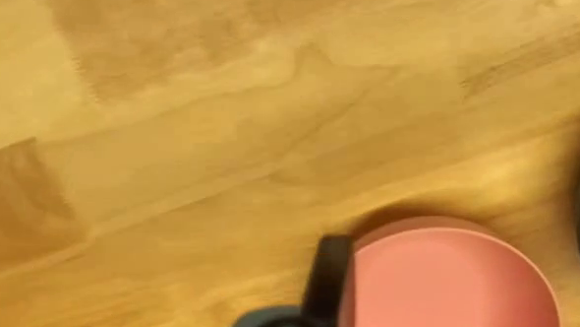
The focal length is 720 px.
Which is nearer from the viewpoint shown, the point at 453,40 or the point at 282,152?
the point at 453,40

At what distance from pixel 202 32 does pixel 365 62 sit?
103mm

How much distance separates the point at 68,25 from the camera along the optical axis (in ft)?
1.550

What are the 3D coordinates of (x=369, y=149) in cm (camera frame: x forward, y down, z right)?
(48.3, -1.0, 5.3)

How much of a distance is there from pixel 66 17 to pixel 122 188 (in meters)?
0.114

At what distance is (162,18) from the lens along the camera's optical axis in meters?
0.466

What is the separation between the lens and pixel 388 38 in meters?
0.459

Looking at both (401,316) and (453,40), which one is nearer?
(453,40)

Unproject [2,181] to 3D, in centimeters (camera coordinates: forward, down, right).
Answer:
(51.0, 1.3, -18.4)

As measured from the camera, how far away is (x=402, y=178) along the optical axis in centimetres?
48.9

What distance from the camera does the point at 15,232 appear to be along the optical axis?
522 mm

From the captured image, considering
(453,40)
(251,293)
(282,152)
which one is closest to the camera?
(453,40)

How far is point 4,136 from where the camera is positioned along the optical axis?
19.65 inches

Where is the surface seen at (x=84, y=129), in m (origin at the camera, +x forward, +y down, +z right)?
(0.494, -0.021, -0.129)

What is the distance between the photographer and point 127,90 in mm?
482

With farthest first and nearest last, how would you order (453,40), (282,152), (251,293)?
1. (251,293)
2. (282,152)
3. (453,40)

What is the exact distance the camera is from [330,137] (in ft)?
1.584

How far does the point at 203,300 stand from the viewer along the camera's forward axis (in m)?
0.532

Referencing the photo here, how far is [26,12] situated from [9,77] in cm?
4.3

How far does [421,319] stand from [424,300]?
16 mm

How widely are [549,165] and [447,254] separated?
94 millimetres

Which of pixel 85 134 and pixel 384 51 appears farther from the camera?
pixel 85 134

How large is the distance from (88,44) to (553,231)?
0.333 meters
